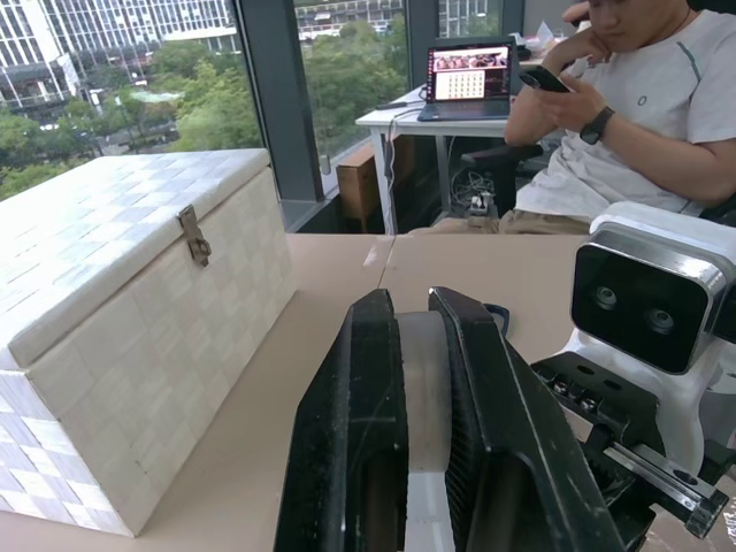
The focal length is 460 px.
Q: Does point [703, 327] appear deeper in the image than point [704, 154]? Return a boolean.
A: false
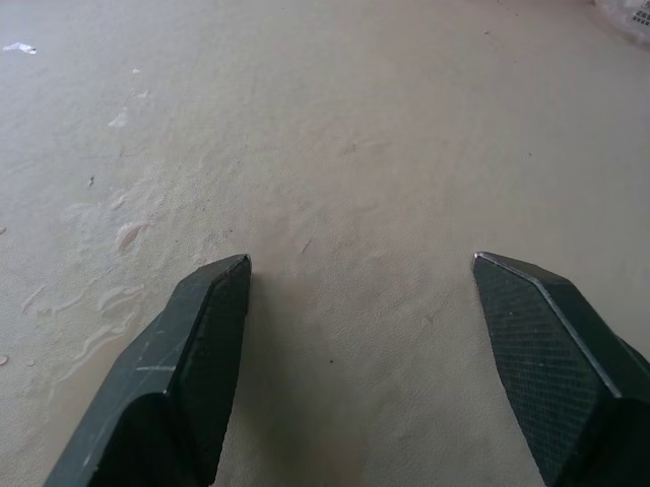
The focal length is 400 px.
Q: Does point [343, 126] appear deeper in the image than point [533, 417]? Return a boolean.
A: true
